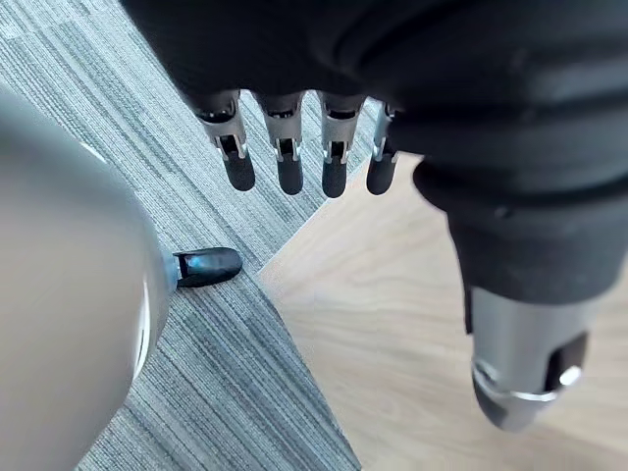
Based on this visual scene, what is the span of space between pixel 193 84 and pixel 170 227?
1.861ft

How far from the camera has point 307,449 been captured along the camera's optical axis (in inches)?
22.01

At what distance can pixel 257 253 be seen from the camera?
62.6 centimetres

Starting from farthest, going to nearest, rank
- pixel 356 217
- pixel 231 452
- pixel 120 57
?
pixel 120 57, pixel 231 452, pixel 356 217

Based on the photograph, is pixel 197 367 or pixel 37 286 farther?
pixel 197 367

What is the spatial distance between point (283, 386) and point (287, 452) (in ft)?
0.369

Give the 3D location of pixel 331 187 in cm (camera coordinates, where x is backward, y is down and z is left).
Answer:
(-18.0, -3.4, -0.5)

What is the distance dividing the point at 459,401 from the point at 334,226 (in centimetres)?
16.7

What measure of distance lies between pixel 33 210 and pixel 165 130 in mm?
551

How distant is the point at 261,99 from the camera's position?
0.117 meters

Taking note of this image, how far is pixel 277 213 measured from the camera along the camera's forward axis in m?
0.668

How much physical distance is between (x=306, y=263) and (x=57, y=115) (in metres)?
0.585

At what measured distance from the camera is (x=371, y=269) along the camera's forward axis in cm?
24.3

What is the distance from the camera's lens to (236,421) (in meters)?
0.530

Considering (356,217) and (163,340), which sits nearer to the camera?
(356,217)

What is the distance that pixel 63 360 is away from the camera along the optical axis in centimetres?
15.9

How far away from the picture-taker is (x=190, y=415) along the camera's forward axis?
508 millimetres

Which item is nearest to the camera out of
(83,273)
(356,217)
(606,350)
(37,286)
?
(606,350)

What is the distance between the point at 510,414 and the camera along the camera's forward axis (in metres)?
0.075

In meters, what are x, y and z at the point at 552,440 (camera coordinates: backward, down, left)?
(-0.167, 0.111, -0.129)

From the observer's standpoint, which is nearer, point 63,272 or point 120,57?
point 63,272

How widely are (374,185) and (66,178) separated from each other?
0.179m

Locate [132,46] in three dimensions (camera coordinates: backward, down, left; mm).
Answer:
(-646, -428, 413)
